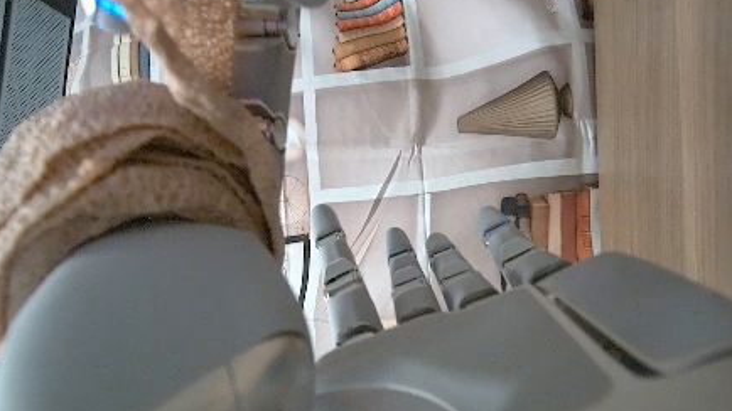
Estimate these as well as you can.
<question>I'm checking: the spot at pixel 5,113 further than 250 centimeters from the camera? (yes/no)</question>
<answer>No.</answer>
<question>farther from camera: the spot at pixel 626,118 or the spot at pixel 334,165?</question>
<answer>The spot at pixel 334,165.</answer>
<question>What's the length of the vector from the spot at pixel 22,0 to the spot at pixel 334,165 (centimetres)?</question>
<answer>141.0 centimeters.</answer>
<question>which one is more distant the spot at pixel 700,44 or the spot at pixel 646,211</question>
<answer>The spot at pixel 646,211.</answer>
